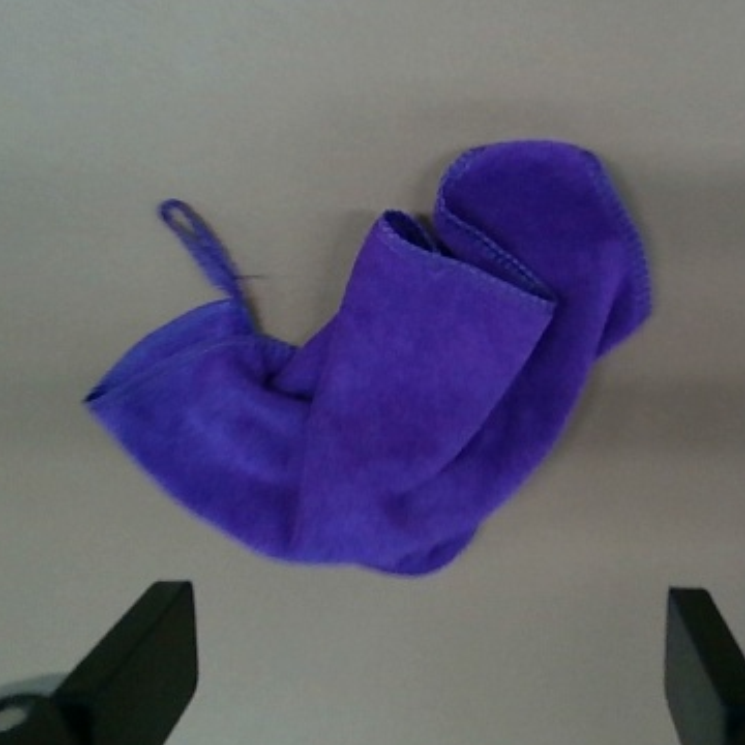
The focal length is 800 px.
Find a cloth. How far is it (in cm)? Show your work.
Position in the image: (365, 443)
Opposite edges: (101, 422), (635, 328)
Size in pixels = √((635 − 101)² + (422 − 328)²) = 542 px
Physical size ≈ 22.3 cm
Depth = focal length × physical size ÷ size in pixels = 800 × 22.3 ÷ 542 = 32.9 cm
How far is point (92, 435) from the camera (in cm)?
34.3
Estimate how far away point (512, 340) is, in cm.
30.1
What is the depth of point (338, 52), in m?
0.296
